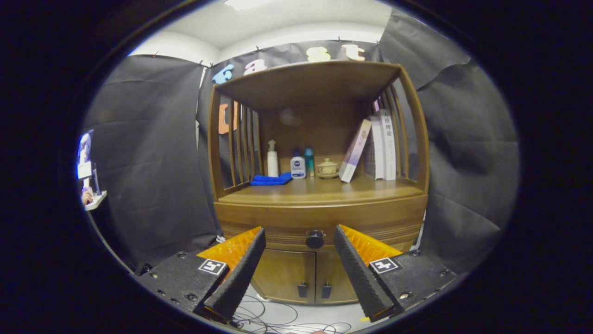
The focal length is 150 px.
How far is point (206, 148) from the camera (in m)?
1.038
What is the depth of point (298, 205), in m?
0.313
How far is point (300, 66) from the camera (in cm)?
29.8
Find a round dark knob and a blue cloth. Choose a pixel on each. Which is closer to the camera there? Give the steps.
Round dark knob: at (313, 241), depth: about 26.3 cm
Blue cloth: at (260, 180), depth: about 54.1 cm
Compare the depths: 26.3 < 54.1
Answer: round dark knob
